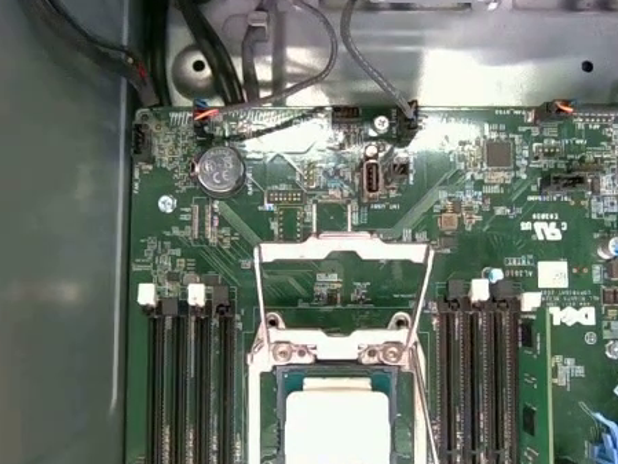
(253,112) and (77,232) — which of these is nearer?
(77,232)

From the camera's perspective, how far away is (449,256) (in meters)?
0.238

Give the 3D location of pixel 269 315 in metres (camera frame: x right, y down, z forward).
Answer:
(-0.017, 0.036, 0.234)

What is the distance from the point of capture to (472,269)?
23.7cm

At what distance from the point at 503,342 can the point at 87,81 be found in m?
0.195

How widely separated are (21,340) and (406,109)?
6.02 inches

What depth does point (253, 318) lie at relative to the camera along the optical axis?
23.5cm

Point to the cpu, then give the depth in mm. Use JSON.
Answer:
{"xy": [337, 437], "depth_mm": 220}

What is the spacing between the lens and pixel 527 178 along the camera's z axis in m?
0.242

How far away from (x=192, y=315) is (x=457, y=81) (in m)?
0.163

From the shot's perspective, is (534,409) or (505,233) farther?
(505,233)

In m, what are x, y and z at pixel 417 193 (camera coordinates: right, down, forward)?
(0.048, -0.017, 0.242)

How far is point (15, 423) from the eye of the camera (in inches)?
5.89

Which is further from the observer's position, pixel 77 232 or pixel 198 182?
pixel 198 182

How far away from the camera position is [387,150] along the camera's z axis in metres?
0.244

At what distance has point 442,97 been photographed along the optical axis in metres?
0.261

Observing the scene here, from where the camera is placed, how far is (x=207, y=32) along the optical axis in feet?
0.867

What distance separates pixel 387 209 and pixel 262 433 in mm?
110
